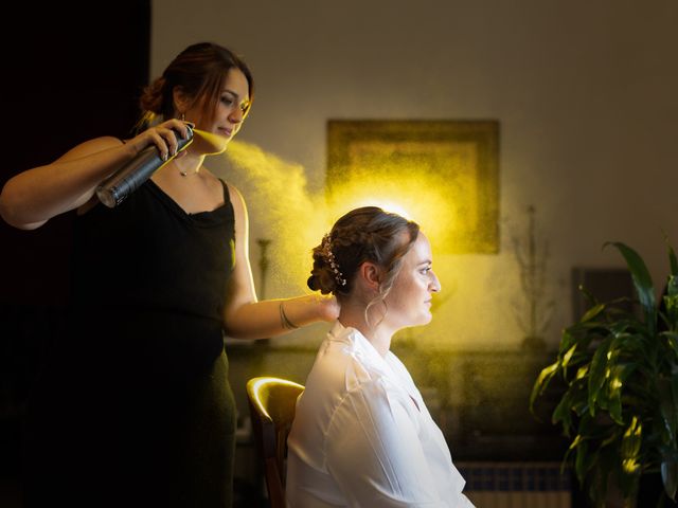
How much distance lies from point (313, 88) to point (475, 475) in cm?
190

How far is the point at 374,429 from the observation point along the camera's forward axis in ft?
3.87

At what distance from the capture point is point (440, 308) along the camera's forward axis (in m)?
3.68

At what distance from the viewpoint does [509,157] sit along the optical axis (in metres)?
3.80

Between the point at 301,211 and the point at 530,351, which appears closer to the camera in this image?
the point at 301,211

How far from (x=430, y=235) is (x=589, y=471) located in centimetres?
153

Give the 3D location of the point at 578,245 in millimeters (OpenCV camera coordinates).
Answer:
(1170, -44, 3783)

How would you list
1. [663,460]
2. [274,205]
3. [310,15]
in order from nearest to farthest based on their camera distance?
[663,460]
[274,205]
[310,15]

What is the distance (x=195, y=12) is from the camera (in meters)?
3.44

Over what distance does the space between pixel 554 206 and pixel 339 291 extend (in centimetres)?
258

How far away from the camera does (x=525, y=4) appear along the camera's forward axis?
3777 mm

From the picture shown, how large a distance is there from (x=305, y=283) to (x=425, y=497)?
124 centimetres

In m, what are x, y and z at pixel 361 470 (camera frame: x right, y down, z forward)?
(0.03, 0.33, 1.17)

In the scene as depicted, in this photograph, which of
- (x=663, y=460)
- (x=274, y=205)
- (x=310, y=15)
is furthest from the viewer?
(x=310, y=15)

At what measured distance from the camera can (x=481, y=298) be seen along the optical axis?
12.1 ft

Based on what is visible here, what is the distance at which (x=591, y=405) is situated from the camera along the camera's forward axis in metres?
2.16

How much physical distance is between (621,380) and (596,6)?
2.34 metres

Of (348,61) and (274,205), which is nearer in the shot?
(274,205)

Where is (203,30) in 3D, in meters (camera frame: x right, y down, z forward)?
(-0.60, -0.99, 3.44)

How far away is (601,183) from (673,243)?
1.49ft

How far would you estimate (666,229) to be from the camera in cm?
378

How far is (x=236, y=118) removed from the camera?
1.48m
